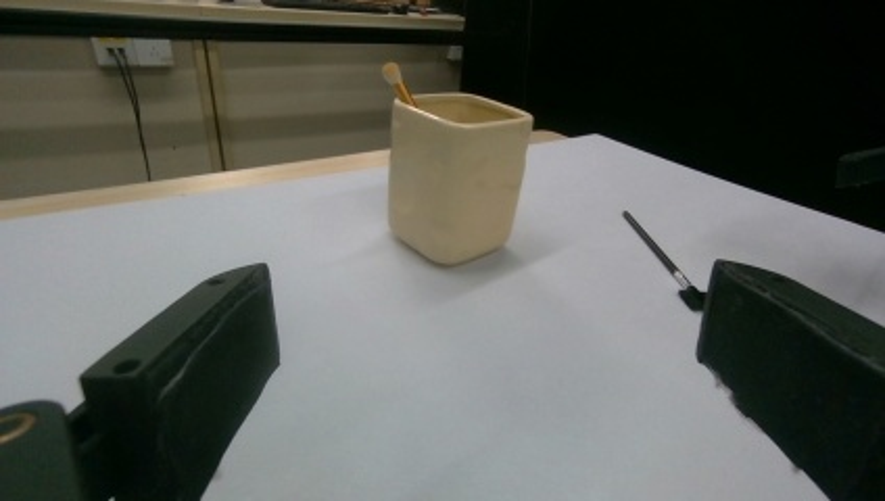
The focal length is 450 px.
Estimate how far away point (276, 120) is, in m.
1.499
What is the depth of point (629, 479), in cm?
20.7
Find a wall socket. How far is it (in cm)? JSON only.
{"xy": [132, 51], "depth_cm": 114.3}
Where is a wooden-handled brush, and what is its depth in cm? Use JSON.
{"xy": [399, 82], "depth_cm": 32.0}
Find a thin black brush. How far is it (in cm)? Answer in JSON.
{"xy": [658, 251], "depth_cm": 39.7}
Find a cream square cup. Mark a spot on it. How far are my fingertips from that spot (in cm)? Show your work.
Where the fingertips would meet: pixel (481, 280), depth ≈ 11.4 cm
Cream square cup: pixel (456, 178), depth ≈ 30.0 cm
Forward = object depth - fingertip depth = 30.0 - 11.4 = 18.6 cm
Right of the fingertips ≈ -0.1 cm
Down from the fingertips ≈ -5.5 cm
Straight-line distance = sqrt(forward^2 + right^2 + down^2) = sqrt(18.6^2 + (-0.1)^2 + (-5.5)^2) = 19.4 cm
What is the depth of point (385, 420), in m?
0.222
